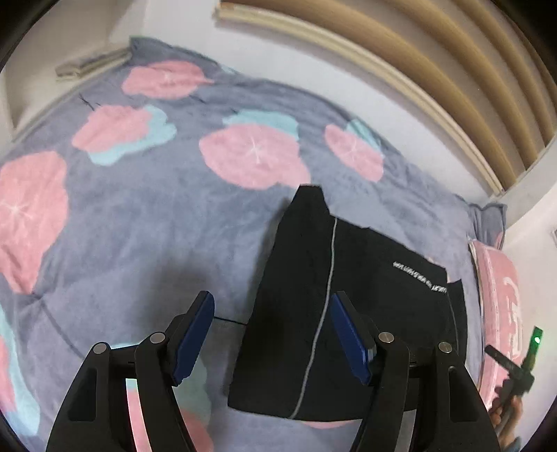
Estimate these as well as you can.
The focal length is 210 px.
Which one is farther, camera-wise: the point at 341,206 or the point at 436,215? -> point at 436,215
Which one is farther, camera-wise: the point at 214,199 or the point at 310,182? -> point at 310,182
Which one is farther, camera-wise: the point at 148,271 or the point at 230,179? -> point at 230,179
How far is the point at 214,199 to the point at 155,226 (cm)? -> 10.2
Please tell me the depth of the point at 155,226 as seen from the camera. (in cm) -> 26.9
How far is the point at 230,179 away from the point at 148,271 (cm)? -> 20.1
